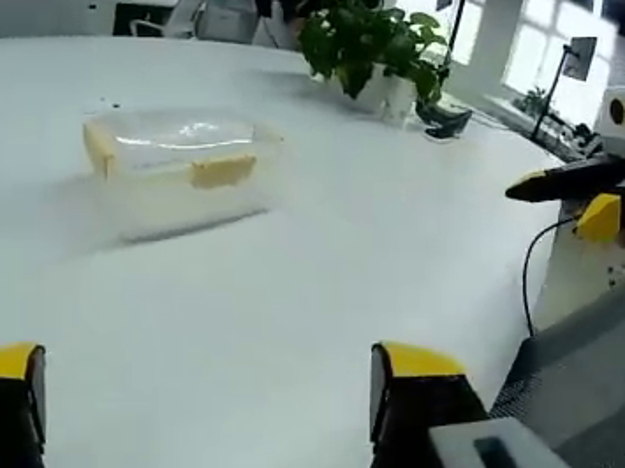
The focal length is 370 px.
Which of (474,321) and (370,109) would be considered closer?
(474,321)

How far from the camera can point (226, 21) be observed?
2.709 meters

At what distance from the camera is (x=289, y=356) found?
0.247m

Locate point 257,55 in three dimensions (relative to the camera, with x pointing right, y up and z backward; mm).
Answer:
(-165, 590, -1129)

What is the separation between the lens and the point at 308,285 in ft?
1.022

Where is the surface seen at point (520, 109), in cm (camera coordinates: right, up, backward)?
(258.8, 131.5, -381.0)

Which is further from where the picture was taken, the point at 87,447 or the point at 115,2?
the point at 115,2

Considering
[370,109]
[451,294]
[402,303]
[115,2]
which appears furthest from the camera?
[115,2]

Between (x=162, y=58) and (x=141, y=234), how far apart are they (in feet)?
2.249

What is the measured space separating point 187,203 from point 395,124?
682mm

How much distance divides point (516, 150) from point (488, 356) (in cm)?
111.4

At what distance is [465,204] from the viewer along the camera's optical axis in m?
0.580

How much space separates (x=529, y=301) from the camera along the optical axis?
0.405 m

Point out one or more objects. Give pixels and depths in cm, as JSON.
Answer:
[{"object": "bright white table", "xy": [22, 192], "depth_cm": 26.4}]

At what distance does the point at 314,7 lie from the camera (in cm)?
81.4

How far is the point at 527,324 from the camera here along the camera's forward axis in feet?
1.195

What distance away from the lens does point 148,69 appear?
67.7 cm

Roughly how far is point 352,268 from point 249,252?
100 mm
